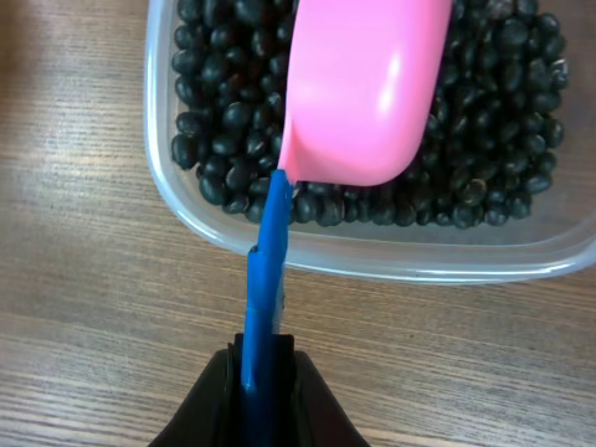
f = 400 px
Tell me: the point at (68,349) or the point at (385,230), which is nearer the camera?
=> the point at (385,230)
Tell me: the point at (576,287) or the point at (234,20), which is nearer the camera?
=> the point at (234,20)
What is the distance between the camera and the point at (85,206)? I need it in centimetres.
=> The camera is 20.7 cm from the point at (85,206).
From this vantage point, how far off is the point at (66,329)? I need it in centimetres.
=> The depth is 21.6 cm.
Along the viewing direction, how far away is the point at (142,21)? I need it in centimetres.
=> It's about 19.5 cm away.
